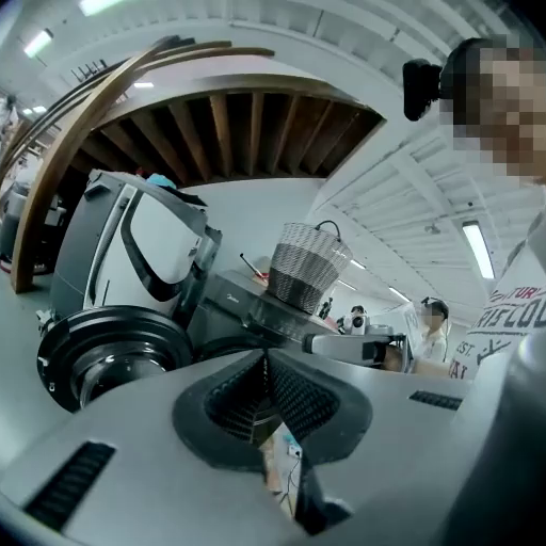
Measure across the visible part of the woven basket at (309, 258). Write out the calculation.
Physical span ≈ 37.4 cm
Edges: (276, 246), (337, 276)
Span in pixels = √((337 - 276)² + (276 - 246)²) = 68 px
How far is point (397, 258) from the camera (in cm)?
296.7
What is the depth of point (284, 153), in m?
1.544
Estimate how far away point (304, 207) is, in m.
1.974
